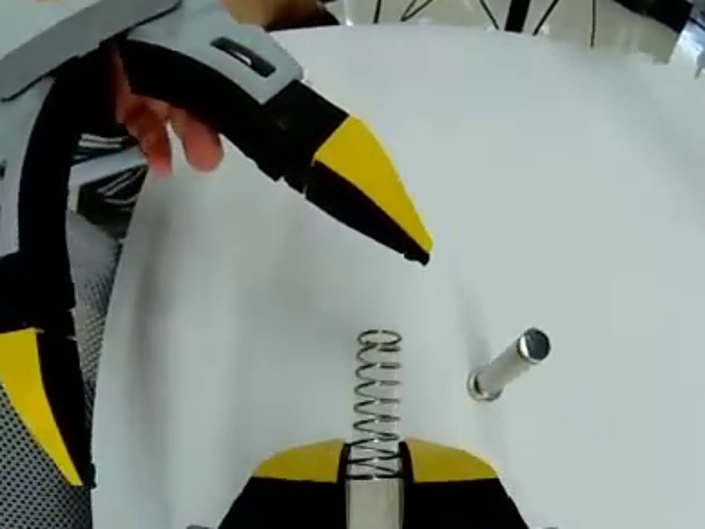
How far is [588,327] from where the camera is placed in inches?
6.90

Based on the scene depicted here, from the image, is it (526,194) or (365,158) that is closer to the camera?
(365,158)

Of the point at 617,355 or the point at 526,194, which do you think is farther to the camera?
the point at 526,194

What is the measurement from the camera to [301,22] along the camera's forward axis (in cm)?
46.7

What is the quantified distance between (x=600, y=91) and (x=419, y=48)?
0.190 meters

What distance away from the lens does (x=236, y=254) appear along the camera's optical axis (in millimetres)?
205

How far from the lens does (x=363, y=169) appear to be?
0.113 meters

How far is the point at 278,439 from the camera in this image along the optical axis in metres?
0.153

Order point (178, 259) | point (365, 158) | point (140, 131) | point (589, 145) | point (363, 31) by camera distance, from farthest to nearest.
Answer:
1. point (363, 31)
2. point (589, 145)
3. point (178, 259)
4. point (140, 131)
5. point (365, 158)

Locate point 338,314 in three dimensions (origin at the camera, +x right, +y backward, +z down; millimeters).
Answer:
(-7, -185, 24)

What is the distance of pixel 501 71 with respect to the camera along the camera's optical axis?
0.307 metres

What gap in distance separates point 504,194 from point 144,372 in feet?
0.754

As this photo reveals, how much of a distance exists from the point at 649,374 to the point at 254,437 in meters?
0.207

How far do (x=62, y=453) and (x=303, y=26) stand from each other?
56.7 cm

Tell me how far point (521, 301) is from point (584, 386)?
56 millimetres

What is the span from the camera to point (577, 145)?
25.2cm

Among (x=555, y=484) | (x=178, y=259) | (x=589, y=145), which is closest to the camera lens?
(x=555, y=484)

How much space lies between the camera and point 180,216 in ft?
0.728

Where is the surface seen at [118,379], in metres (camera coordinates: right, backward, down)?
(-0.122, -0.167, 0.059)

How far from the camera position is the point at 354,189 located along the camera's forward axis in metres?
0.112

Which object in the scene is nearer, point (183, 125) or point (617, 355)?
point (183, 125)

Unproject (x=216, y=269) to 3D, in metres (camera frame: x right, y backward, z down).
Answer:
(-0.074, -0.201, 0.002)

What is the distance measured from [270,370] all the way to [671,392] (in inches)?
8.58
